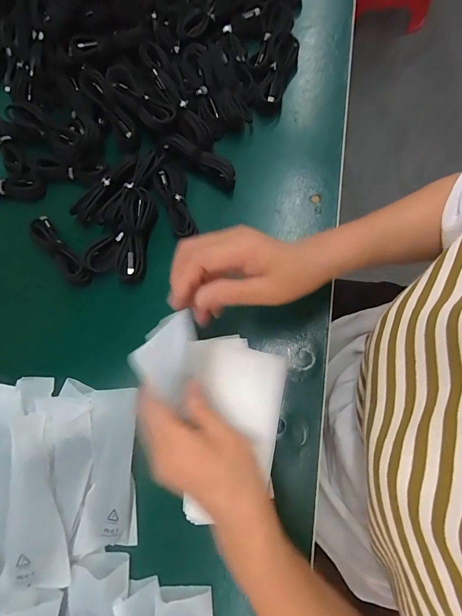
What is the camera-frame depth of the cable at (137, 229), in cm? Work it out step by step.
Edges: (143, 188), (127, 282)
Real size across the line of sight ≈ 11.6 cm
Size in the image = √((143 - 127)² + (282 - 188)²) = 95 px
Focal length ≈ 350 px
Depth = focal length · real size / size in the image = 350 · 11.6 / 95 = 42.7 cm
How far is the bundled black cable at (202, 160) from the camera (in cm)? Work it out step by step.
Edges: (162, 138), (235, 182)
Real size across the line of sight ≈ 10.7 cm
Size in the image = √((235 - 162)² + (182 - 138)²) = 85 px
Depth = focal length · real size / size in the image = 350 · 10.7 / 85 = 44.1 cm
